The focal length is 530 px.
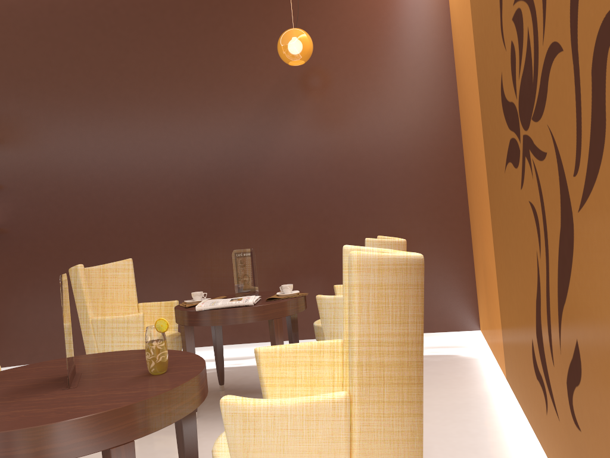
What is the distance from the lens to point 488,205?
10.6ft

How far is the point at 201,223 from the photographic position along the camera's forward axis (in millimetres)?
5052

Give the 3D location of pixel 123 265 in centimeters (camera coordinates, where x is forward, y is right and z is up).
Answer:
(396, -136, -27)

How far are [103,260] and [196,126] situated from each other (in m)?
1.56

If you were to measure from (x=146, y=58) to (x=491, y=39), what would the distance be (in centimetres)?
361

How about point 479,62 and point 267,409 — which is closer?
point 267,409

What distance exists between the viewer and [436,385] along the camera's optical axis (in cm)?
350

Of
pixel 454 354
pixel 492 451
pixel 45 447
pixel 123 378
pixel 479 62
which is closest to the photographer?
pixel 45 447

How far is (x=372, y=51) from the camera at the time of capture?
4.82 meters

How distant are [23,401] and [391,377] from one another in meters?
1.02

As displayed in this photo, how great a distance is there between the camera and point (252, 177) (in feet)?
16.4

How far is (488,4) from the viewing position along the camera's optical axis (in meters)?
2.49

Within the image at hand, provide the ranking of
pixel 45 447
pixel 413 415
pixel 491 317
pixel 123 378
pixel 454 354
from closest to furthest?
pixel 45 447
pixel 413 415
pixel 123 378
pixel 491 317
pixel 454 354

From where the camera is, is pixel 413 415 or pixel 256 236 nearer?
pixel 413 415

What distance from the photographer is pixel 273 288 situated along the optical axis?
4.98 meters

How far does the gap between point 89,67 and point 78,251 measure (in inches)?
69.6

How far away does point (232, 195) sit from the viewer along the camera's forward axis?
5.03 metres

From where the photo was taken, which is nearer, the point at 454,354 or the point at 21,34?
the point at 454,354

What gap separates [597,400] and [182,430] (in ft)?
4.36

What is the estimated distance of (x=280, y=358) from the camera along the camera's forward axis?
191 centimetres

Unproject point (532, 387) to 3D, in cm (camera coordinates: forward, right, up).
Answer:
(229, 99, -69)

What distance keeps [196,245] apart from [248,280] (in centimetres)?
164

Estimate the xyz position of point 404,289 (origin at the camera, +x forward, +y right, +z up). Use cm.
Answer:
(135, 25, -15)
